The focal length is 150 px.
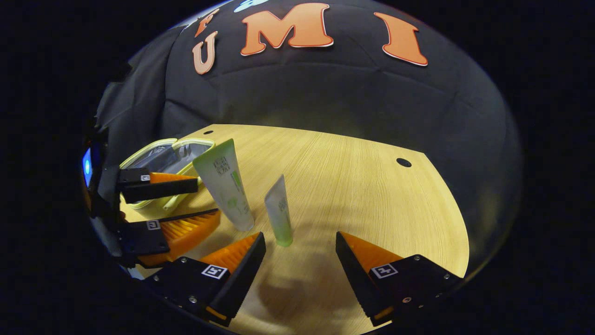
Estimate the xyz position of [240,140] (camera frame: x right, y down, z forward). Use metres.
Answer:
(-0.216, -0.128, 0.501)

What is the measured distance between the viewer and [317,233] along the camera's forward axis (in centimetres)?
21.5

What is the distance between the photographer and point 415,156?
1.335 ft

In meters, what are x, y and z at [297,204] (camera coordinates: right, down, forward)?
(-0.003, 0.067, 0.268)

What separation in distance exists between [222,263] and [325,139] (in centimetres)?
48.5

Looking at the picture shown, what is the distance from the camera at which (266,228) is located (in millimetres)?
221

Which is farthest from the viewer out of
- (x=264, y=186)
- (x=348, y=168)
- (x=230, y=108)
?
(x=230, y=108)

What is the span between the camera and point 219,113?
634 millimetres

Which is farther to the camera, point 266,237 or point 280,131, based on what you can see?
point 280,131

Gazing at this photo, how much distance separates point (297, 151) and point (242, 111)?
1.270 feet

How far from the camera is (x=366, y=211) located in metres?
0.246

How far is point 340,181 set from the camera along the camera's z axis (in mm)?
317

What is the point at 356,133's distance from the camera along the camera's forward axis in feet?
1.644

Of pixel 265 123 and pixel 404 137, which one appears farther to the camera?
pixel 265 123

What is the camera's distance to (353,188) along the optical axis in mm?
298

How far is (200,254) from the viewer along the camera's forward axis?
0.161 meters

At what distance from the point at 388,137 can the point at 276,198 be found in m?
0.498

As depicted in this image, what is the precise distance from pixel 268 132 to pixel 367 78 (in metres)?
0.424

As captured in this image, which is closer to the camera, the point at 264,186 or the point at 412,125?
the point at 264,186

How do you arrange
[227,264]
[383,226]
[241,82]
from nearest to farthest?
[227,264]
[383,226]
[241,82]

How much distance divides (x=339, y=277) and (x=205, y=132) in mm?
797

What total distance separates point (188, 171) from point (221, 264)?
0.765 ft

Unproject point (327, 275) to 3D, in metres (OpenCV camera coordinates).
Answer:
(0.038, 0.159, 0.152)
